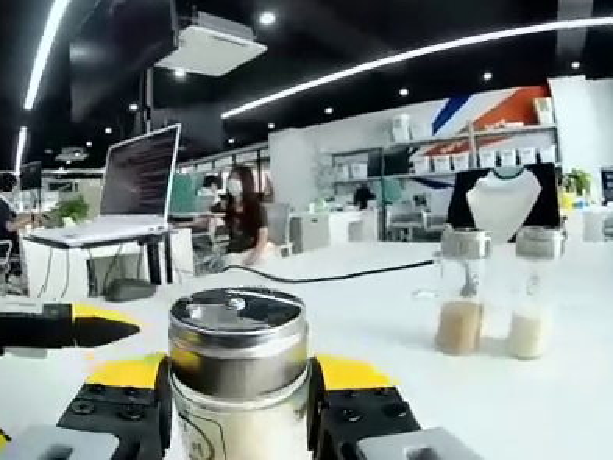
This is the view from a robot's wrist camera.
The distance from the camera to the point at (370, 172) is 13 ft.
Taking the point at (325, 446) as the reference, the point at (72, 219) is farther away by 8 ft.
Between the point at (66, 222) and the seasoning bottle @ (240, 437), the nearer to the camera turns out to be the seasoning bottle @ (240, 437).
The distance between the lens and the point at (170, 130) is 2 ft.
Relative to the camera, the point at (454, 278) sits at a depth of 1 ft.
